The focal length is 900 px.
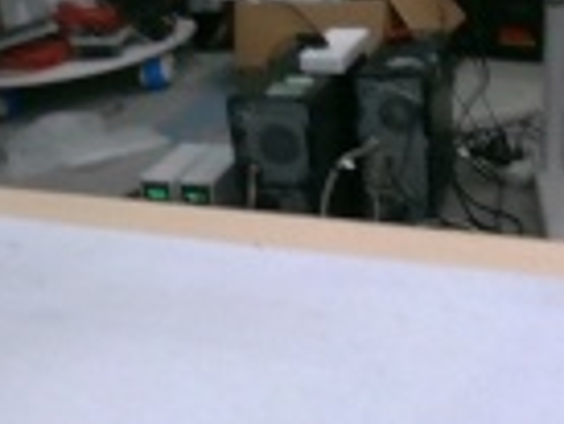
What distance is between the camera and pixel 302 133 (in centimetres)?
169.0

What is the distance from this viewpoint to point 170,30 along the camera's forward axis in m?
3.201

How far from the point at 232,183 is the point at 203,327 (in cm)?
148.6

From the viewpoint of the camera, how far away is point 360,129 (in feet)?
6.072

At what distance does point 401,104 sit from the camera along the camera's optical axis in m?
1.807

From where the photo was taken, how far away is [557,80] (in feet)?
6.039

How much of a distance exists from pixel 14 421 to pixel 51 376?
3.3 centimetres

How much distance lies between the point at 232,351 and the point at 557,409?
142 mm

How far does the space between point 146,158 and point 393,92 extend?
934mm

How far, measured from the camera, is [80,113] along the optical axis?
2.927m

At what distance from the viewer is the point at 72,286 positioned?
1.557 ft

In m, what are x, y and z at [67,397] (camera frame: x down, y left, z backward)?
(0.080, 0.092, -0.382)

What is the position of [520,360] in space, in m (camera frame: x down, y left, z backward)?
(0.062, -0.100, -0.375)

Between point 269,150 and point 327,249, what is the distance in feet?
4.007

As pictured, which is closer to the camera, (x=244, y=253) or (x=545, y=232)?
(x=244, y=253)

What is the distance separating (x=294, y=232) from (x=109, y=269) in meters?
0.117

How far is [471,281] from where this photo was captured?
0.436m

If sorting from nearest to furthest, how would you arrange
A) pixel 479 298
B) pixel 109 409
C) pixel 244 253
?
1. pixel 109 409
2. pixel 479 298
3. pixel 244 253

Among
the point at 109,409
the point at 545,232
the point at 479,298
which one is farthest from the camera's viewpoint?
the point at 545,232

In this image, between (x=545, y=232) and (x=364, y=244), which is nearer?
(x=364, y=244)

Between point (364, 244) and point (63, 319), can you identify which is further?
point (364, 244)

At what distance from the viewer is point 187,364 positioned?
39.7 centimetres

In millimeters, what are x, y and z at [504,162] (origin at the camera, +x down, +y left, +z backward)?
(-117, -531, -2146)
